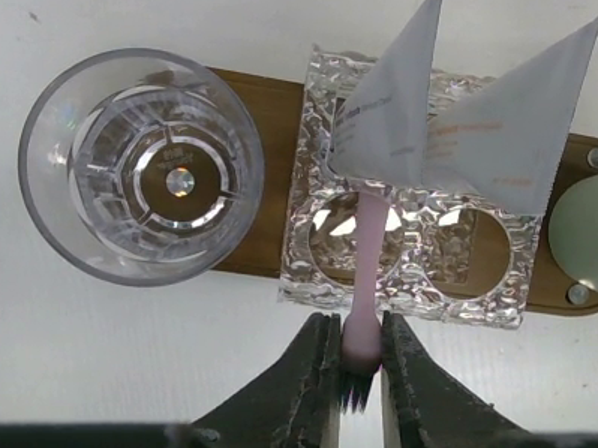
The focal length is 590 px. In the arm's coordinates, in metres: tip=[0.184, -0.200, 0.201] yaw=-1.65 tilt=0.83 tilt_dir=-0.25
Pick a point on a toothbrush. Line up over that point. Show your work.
Toothbrush: at (363, 328)
Spot straight below the gripper: (362, 327)
Error right in the picture ≈ -0.002 m
Error up in the picture ≈ 0.002 m
Picture right, in the arm's axes = (cos(yaw), sin(yaw)) = (cos(-1.65), sin(-1.65)) = (-0.079, -0.997)
Picture up, in the arm's axes = (-sin(yaw), cos(yaw)) = (0.997, -0.079)
Move = error right * picture right + error up * picture up = -0.002 * (-0.079, -0.997) + 0.002 * (0.997, -0.079) = (0.002, 0.002) m
Target = tip + move = (0.184, -0.200) + (0.002, 0.002) = (0.186, -0.198) m
Distance to move = sqrt(0.002^2 + 0.002^2) = 0.003 m
Lined up already (within 0.02 m)? 0.003 < 0.02, so yes
